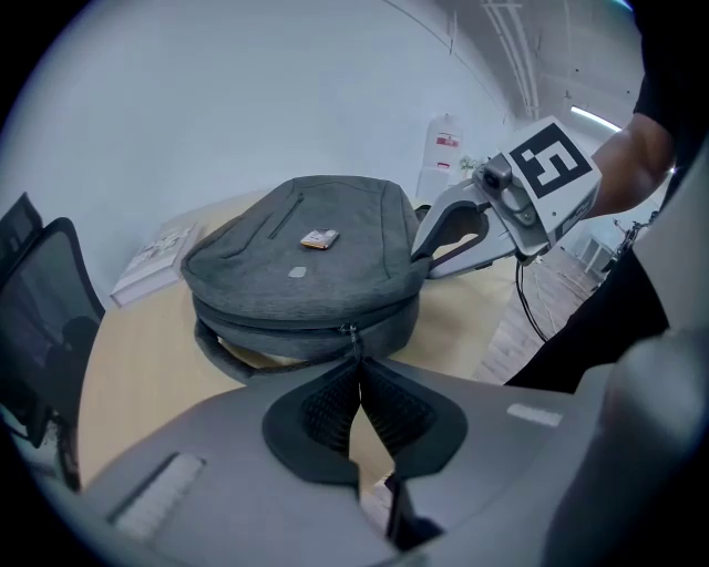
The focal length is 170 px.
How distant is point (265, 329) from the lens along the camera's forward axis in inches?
5.00

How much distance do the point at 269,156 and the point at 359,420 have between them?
3.201 ft

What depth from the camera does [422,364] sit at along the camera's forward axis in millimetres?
151

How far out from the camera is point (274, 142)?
2.003ft

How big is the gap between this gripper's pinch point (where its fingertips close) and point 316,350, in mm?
43

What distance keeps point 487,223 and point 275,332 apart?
0.223 m

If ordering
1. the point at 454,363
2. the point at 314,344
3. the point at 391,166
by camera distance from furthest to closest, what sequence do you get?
1. the point at 391,166
2. the point at 454,363
3. the point at 314,344

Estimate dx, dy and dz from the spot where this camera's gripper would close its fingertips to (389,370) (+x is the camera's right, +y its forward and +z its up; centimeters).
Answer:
(1.0, -2.5, 0.4)

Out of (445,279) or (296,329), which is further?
(445,279)

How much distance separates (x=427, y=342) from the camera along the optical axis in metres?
0.169

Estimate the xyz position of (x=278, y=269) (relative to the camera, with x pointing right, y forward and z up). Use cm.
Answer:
(-9.1, 18.8, 1.3)

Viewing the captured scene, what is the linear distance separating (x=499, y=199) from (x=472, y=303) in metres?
0.141

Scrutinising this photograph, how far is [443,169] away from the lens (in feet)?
3.729

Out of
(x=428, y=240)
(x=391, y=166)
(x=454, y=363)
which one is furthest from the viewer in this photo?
(x=391, y=166)

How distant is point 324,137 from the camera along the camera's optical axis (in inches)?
28.59

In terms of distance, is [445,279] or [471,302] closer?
[471,302]

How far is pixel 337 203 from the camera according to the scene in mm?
333

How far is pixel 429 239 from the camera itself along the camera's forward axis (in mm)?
184

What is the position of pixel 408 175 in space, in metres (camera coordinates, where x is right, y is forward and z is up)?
(0.424, 1.214, 0.862)

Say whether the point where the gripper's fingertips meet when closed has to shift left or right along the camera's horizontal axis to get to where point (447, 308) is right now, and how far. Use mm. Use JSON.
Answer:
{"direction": "right", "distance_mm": 111}

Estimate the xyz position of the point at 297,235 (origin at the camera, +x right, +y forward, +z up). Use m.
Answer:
(-0.091, 0.248, 0.070)

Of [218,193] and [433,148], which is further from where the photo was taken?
[433,148]

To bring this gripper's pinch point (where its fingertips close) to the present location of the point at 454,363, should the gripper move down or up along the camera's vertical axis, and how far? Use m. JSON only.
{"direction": "down", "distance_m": 0.033}

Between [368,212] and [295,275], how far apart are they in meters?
0.212

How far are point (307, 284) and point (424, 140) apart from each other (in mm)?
1586

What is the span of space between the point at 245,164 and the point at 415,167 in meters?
1.244

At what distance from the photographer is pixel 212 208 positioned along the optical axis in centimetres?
52.8
